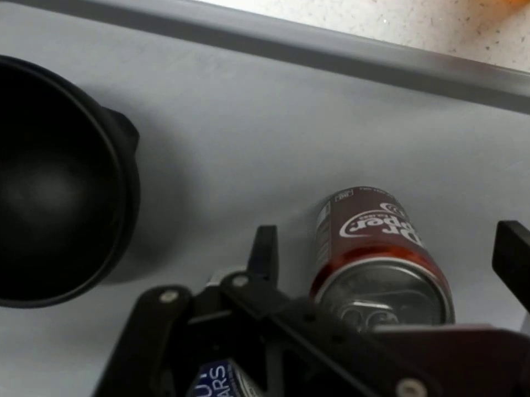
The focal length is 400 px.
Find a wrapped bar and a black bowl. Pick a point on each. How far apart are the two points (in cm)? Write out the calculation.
Wrapped bar: at (218, 380), depth ~ 26.1 cm
Black bowl: at (39, 185), depth ~ 23.5 cm
Offset across the image ~ 15.9 cm
Depth offset = 26.1 - 23.5 = 2.6 cm
Total distance = sqrt(offset across the image**2 + depth offset**2) = sqrt(15.9**2 + 2.6**2) = 16.1 cm
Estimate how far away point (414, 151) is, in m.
0.238
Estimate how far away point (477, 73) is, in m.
0.212
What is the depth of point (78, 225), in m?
0.238
